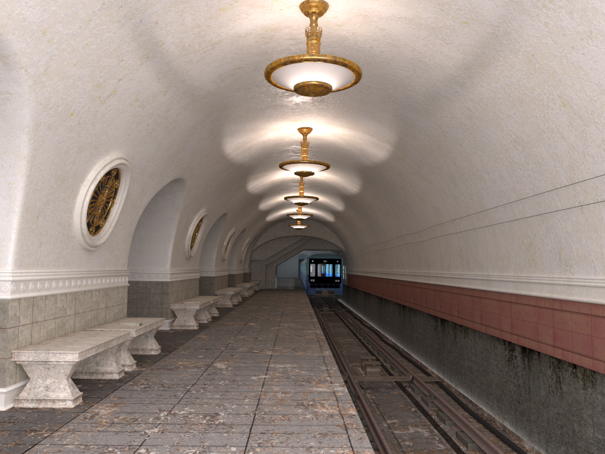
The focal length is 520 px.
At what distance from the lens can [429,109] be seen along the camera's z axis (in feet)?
23.9

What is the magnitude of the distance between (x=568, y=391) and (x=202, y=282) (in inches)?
487

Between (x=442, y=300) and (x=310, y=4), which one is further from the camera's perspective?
(x=442, y=300)

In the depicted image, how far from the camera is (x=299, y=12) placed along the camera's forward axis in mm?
5594

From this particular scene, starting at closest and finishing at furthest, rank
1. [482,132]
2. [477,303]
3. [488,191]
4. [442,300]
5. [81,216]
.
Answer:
[81,216]
[482,132]
[488,191]
[477,303]
[442,300]

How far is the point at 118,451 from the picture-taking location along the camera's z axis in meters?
3.63

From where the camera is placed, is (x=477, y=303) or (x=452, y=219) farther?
(x=452, y=219)

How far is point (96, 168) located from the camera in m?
5.96

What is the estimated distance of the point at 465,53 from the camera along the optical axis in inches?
217

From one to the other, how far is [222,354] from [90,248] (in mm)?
2510

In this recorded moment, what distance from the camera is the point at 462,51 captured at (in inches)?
216

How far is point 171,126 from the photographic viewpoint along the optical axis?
23.7 ft

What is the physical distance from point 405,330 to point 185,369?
9.39m

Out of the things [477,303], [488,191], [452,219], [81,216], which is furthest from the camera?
[452,219]

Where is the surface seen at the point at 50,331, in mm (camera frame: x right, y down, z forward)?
(-2641, 1099, 5491)

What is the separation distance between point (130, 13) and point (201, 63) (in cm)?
164

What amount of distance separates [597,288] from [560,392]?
5.30 feet

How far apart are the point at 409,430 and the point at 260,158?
676 centimetres

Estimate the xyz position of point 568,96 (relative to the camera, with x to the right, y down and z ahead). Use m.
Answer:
(2.42, -1.19, 4.77)

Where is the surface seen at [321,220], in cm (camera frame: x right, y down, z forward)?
(101, -33, 2765)

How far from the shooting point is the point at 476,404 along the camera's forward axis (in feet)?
28.7

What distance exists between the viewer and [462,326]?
32.0 feet

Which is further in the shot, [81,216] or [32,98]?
[81,216]
